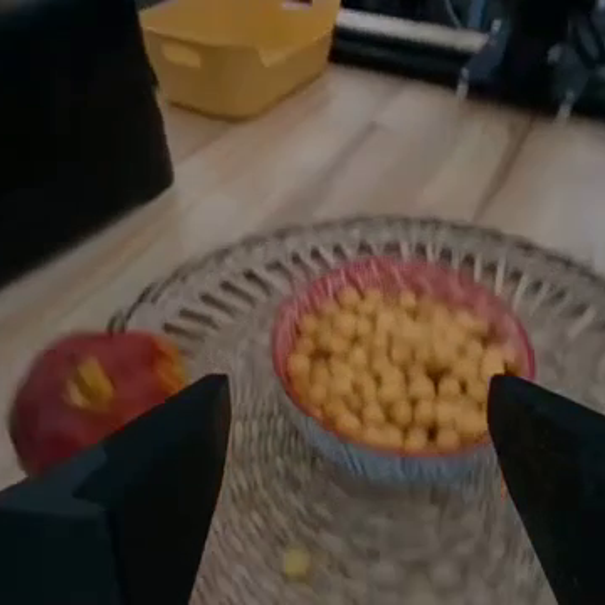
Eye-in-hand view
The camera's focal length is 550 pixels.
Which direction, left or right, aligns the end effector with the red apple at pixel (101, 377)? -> left
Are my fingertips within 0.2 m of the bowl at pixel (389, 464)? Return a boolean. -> true
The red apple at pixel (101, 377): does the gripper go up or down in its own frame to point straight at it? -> down
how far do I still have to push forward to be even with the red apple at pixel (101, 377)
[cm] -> 9.7
